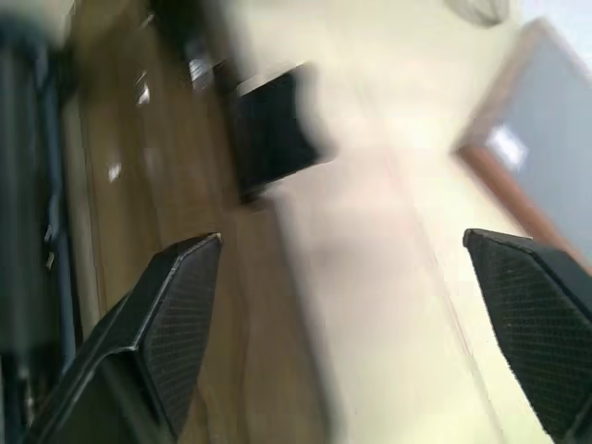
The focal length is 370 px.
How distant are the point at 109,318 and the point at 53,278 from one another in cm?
10.9

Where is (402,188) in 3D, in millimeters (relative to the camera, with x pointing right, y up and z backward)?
(83, 25, -277)

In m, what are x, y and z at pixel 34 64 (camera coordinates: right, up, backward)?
(-0.126, 0.076, -0.176)

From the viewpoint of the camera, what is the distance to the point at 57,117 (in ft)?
0.569

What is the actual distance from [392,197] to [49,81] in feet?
0.710

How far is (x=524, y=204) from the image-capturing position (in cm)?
33.2

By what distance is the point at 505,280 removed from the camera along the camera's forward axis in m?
0.084

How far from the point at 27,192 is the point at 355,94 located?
0.761ft

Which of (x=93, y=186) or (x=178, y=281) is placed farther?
(x=93, y=186)

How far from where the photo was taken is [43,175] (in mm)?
161

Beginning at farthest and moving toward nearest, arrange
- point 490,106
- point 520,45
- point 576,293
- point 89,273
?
point 520,45 → point 490,106 → point 89,273 → point 576,293

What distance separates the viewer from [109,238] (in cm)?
16.1

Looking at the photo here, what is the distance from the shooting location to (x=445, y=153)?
326 millimetres

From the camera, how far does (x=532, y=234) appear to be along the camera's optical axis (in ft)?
1.108

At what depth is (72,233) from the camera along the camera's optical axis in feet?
0.520

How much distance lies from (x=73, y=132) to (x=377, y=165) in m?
0.195

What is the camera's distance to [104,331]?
6.1 cm

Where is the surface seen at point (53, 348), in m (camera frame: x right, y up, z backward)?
(-0.093, -0.050, -0.141)

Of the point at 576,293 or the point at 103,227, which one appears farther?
the point at 103,227

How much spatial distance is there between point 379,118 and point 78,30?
0.698 feet

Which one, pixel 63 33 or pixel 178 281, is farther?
pixel 63 33

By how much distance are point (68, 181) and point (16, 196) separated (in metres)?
0.021

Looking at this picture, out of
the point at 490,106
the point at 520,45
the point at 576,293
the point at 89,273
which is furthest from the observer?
the point at 520,45
